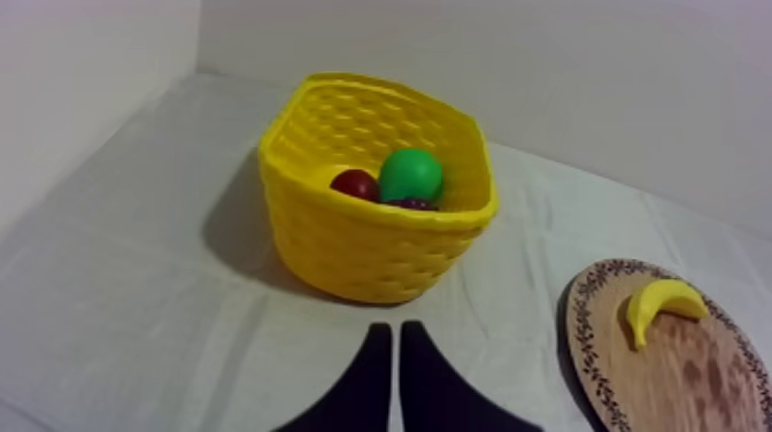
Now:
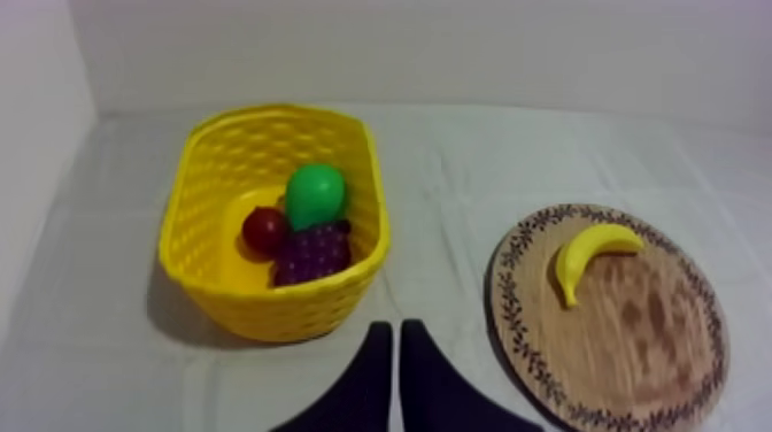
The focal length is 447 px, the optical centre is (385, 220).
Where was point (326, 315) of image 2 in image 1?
[409, 272]
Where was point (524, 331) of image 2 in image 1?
[594, 356]
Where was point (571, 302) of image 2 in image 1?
[640, 343]
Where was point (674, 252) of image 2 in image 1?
[733, 328]
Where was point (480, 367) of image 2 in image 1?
[545, 379]
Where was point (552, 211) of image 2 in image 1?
[625, 263]
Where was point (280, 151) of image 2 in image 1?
[383, 132]
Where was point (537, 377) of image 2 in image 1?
[604, 402]
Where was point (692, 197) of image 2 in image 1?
[748, 291]
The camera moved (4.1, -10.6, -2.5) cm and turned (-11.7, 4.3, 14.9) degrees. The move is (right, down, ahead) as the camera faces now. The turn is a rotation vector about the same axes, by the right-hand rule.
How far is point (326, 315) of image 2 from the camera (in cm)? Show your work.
In image 1: (409, 272)
Lens distortion: small
Corrected for the turn = (409, 272) rotated by (11.7, -4.3, -14.9) degrees = (376, 178)
Disparity in y = 178 − 315 = -137 px
Pixels from centre = 178 − 220 = -42 px
Depth = (focal length × move down − pixels from centre × move ahead) ÷ disparity = (447 × (-10.6) − (-42) × (-2.5)) ÷ (-137) = (-4738.2 − 105) ÷ (-137) = -4843.2 ÷ (-137) = 35.4 cm
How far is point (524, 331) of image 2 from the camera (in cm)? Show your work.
In image 1: (594, 356)
Lens distortion: too large to triangulate
Estimated depth ≈ 39.6 cm
